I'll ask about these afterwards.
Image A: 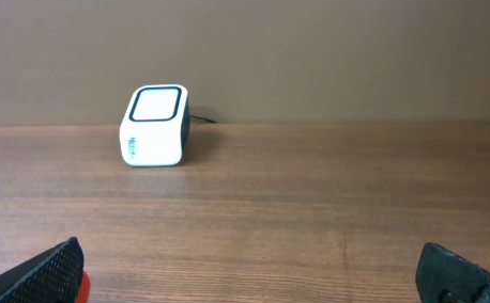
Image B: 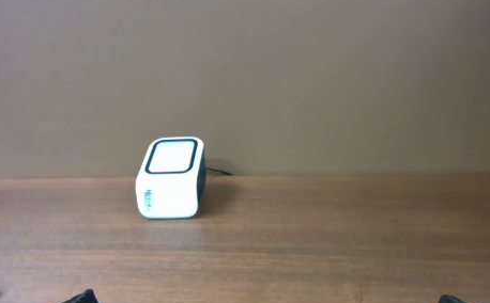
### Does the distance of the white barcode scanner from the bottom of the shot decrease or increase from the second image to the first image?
increase

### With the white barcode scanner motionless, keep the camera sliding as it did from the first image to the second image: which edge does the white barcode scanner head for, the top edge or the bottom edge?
the bottom edge

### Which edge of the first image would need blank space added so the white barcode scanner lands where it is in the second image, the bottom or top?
top

